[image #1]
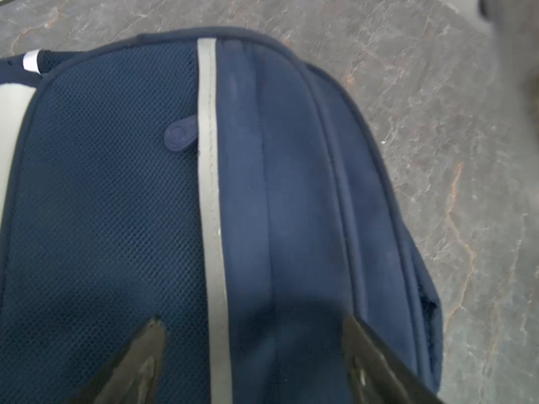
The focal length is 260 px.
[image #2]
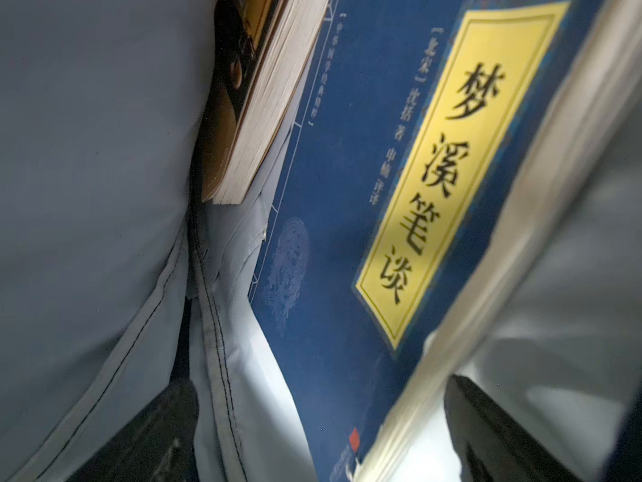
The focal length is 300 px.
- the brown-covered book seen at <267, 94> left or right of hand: left
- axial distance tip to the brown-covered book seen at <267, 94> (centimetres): 14.9
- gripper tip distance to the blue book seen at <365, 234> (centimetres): 6.3
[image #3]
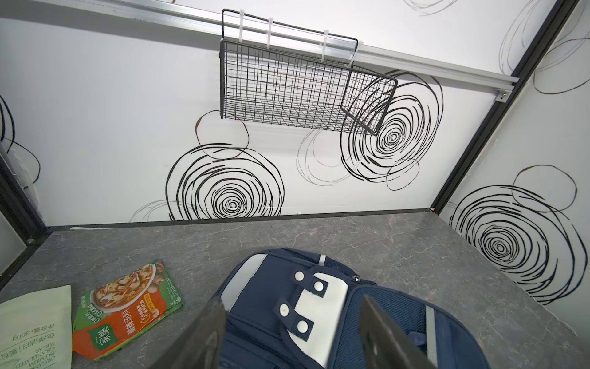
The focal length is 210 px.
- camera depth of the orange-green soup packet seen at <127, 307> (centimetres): 35.6
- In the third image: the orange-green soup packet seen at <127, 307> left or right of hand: left
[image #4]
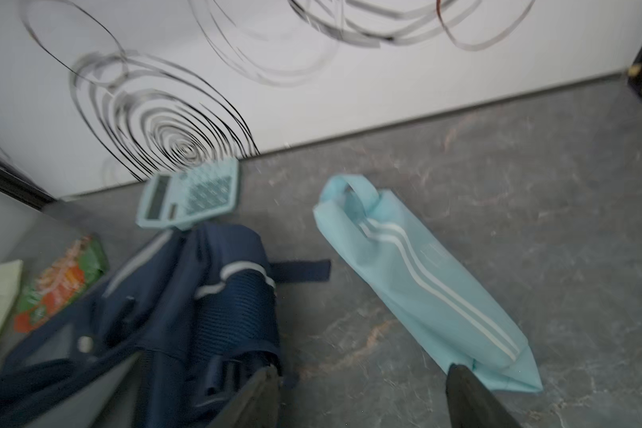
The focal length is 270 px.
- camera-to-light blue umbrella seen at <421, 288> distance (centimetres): 22.4
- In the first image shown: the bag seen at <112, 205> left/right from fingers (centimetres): left: 6.8
